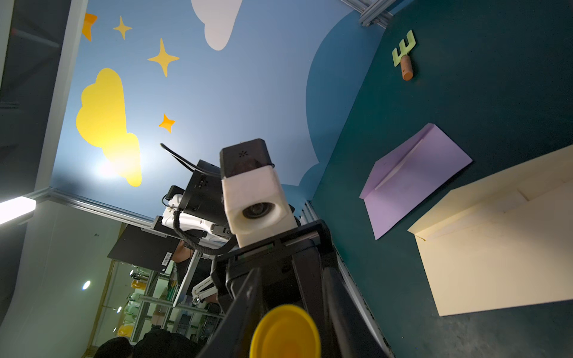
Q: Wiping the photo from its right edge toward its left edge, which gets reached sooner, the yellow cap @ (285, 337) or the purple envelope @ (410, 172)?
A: The purple envelope
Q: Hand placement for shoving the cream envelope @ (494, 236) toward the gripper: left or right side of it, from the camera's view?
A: Right
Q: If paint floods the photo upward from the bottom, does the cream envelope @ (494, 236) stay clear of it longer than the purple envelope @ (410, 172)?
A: No
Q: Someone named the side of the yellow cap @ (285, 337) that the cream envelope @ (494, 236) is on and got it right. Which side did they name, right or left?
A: Right
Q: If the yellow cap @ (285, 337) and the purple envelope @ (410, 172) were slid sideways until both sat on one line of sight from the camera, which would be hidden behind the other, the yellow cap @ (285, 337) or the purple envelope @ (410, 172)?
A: The purple envelope
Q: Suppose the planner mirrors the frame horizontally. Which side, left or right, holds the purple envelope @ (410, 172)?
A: Left
